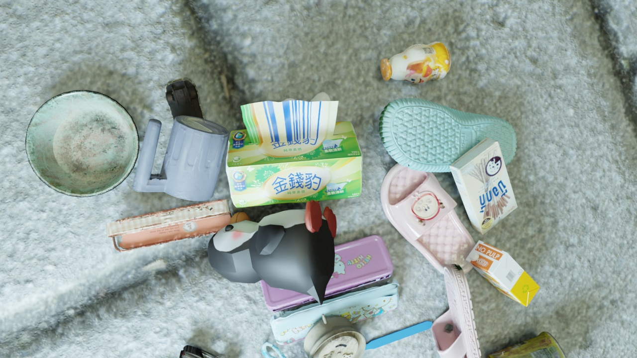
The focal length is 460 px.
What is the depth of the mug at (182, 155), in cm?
65.8
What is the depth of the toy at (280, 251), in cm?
66.8
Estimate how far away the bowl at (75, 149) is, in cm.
68.7
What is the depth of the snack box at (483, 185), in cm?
75.0
